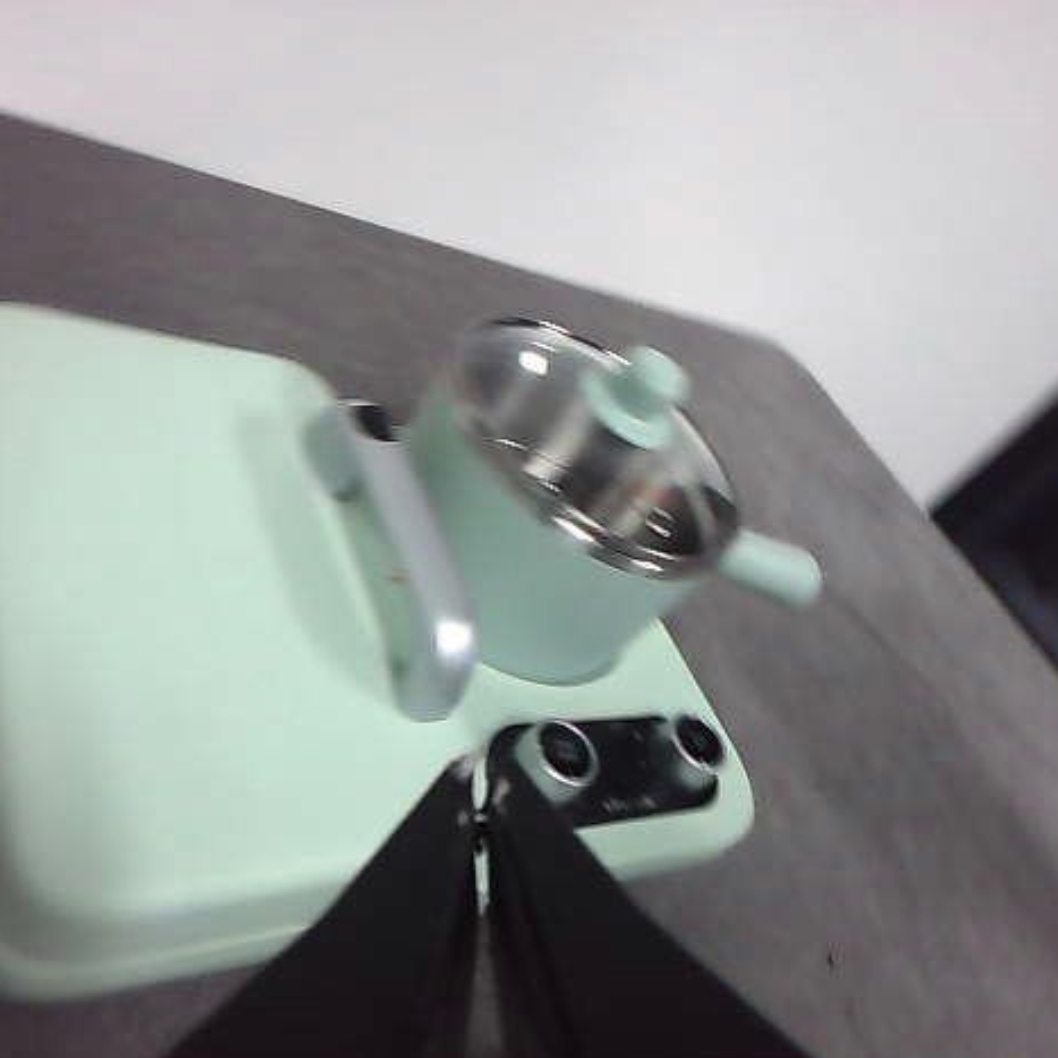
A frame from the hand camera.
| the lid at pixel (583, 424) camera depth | 45.7 cm |
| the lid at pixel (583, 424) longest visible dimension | 15.3 cm |
